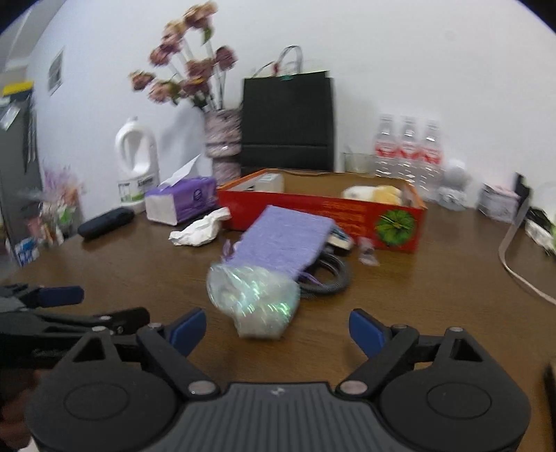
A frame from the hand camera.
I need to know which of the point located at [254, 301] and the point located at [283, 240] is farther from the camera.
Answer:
the point located at [283, 240]
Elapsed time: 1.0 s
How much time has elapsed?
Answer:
The elapsed time is 1.0 s.
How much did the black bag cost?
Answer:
I can't tell the black bag's price from the photo.
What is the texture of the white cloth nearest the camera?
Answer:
Crumpled and wrinkled
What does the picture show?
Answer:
A brown table holds crumpled and folded cloths, a red box, a black bag, a vase of flowers, a white jug and some bottles, with black gripper parts in the foreground.
